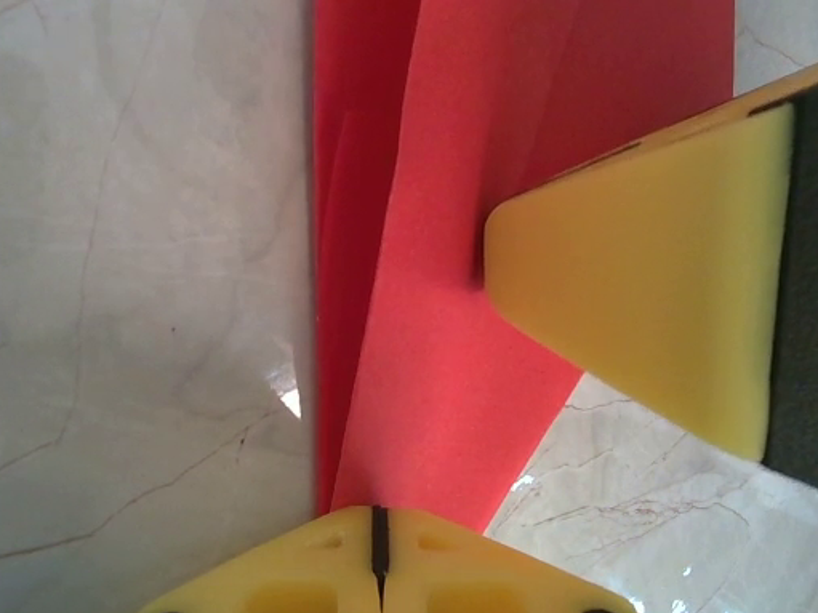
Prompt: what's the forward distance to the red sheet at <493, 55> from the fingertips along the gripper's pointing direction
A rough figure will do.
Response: 0.03m.

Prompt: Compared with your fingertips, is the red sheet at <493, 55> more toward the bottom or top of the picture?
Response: Top.

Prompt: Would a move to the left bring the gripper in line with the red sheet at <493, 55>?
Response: No.

